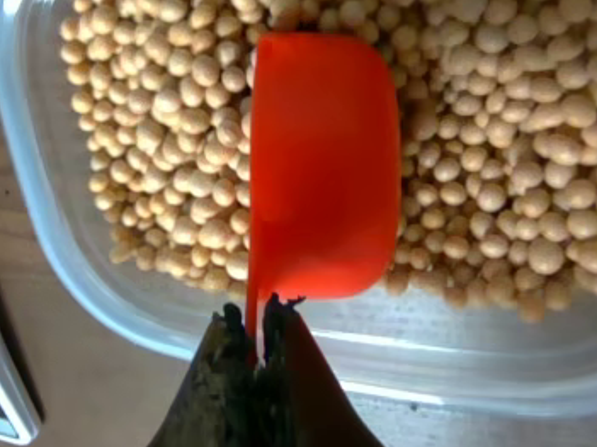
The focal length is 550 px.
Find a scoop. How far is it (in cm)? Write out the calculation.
Position in the image: (325, 119)
Endpoints: (322, 298), (327, 34)
Span in pixels = √((327 − 322)² + (298 − 34)²) = 264 px
Real span ≈ 5.3 cm
Distance = focal length × real span / span in pixels = 550 × 5.3 / 264 = 11.0 cm
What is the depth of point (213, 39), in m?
0.14
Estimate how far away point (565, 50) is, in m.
0.11
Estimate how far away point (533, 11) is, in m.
0.11
